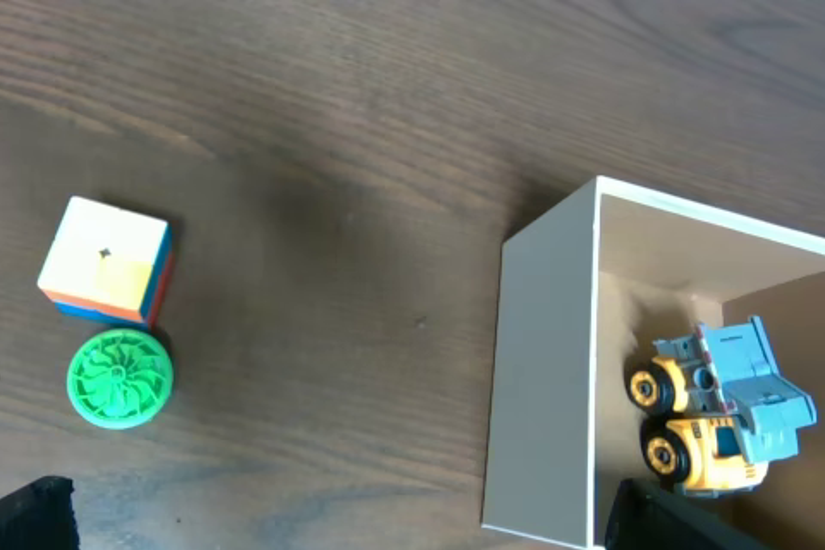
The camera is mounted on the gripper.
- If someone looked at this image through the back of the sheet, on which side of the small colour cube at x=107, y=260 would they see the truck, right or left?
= left
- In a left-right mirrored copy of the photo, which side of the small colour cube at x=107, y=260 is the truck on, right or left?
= left
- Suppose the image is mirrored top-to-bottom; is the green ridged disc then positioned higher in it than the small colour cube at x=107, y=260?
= yes
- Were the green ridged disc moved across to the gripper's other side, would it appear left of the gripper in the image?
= no
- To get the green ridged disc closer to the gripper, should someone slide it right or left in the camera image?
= right
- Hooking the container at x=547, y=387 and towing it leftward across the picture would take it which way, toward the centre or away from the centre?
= toward the centre
